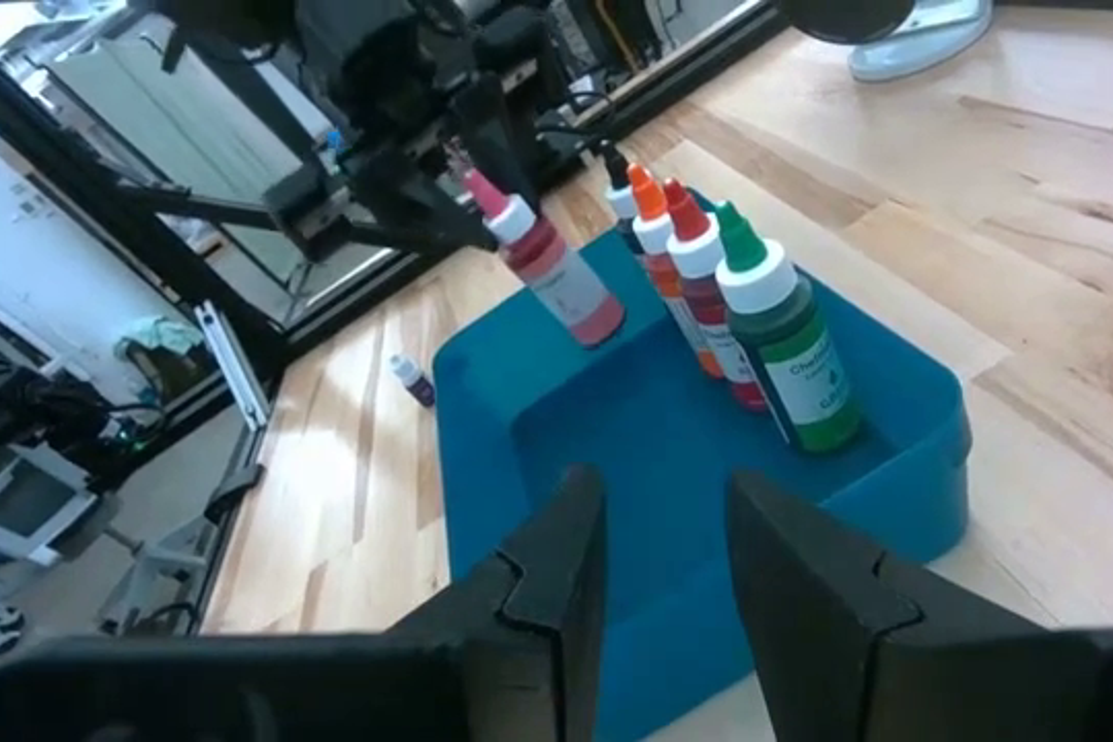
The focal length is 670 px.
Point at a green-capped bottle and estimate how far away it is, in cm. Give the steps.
Location: (776, 320)
Endpoints: (739, 343), (818, 311)
Apparent span = sqrt((818 - 739)**2 + (343 - 311)**2) = 85 px
Actual span ~ 3.1 cm
Depth = focal length * actual span / apparent span = 670 * 3.1 / 85 = 24.4 cm
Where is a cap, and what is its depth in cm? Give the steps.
Location: (757, 279)
Endpoints: (719, 220), (773, 305)
Apparent span = sqrt((773 - 719)**2 + (305 - 220)**2) = 101 px
Actual span ~ 3.7 cm
Depth = focal length * actual span / apparent span = 670 * 3.7 / 101 = 24.5 cm
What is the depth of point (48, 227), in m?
3.38
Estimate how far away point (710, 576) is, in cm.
20.1
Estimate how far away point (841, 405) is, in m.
0.27
